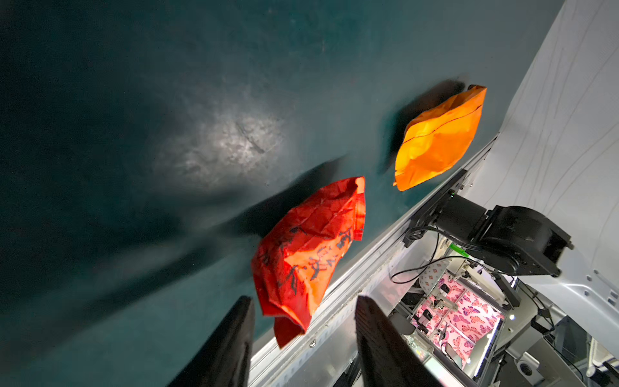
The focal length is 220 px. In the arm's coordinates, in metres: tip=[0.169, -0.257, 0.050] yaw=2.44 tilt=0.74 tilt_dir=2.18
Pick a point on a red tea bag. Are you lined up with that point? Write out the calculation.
Red tea bag: at (308, 254)
Going straight down, the gripper lands at: (300, 303)
Error right in the picture ~ 0.013 m
Error up in the picture ~ 0.015 m
Picture right, in the arm's axes = (cos(yaw), sin(yaw)) = (cos(2.44), sin(2.44)) = (-0.764, 0.645)
Picture up, in the arm's axes = (-sin(yaw), cos(yaw)) = (-0.645, -0.764)
Move = error right * picture right + error up * picture up = 0.013 * (-0.764, 0.645) + 0.015 * (-0.645, -0.764) = (-0.020, -0.003) m
Target = tip + move = (0.169, -0.257) + (-0.020, -0.003) = (0.149, -0.260) m
Length of the move = sqrt((-0.020)**2 + (-0.003)**2) = 0.02022 m
Lined up (within 0.02 m)? 0.02022 >= 0.02, so no
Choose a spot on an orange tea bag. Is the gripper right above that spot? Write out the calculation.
Orange tea bag: at (439, 137)
Going straight down, the gripper lands at: (300, 303)
Error right in the picture ~ 0.164 m
Error up in the picture ~ 0.021 m
Picture right, in the arm's axes = (cos(yaw), sin(yaw)) = (cos(2.44), sin(2.44)) = (-0.764, 0.645)
Picture up, in the arm's axes = (-sin(yaw), cos(yaw)) = (-0.645, -0.764)
Move = error right * picture right + error up * picture up = 0.164 * (-0.764, 0.645) + 0.021 * (-0.645, -0.764) = (-0.139, 0.090) m
Target = tip + move = (0.169, -0.257) + (-0.139, 0.090) = (0.030, -0.167) m
Length of the move = sqrt((-0.139)**2 + 0.090**2) = 0.166 m
Lined up (within 0.02 m)? 0.166 >= 0.02, so no
